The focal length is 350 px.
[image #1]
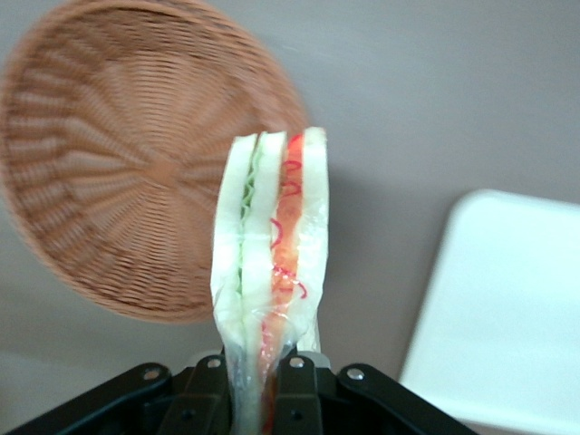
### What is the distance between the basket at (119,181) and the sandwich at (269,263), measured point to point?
approx. 29.4 cm

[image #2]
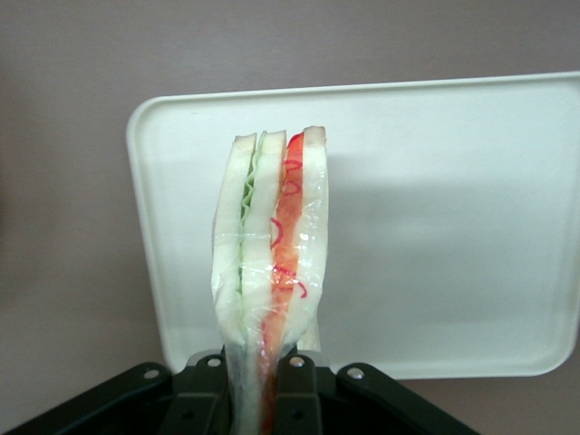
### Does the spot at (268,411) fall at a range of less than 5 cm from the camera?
no

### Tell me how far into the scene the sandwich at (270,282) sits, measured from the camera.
approx. 13.0 cm

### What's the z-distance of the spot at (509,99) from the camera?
approx. 27.2 cm

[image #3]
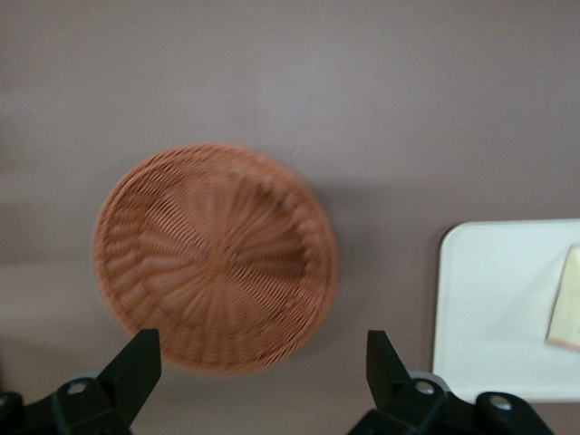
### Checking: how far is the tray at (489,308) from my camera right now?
approx. 47.9 cm

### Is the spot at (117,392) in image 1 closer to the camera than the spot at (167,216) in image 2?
yes

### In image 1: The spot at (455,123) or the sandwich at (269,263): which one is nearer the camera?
the sandwich at (269,263)

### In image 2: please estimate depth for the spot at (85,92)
approx. 28.6 cm

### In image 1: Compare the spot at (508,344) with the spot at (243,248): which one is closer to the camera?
the spot at (243,248)

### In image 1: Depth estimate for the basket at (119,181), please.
approx. 36.4 cm

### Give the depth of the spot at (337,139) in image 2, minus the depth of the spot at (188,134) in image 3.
-15.3 cm

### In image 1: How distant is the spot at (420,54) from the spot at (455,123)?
approx. 7.1 cm

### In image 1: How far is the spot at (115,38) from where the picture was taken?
approx. 30.7 cm

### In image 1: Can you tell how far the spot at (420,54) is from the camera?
approx. 31.6 cm

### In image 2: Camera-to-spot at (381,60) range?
approx. 27.0 cm

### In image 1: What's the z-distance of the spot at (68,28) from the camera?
approx. 28.9 cm

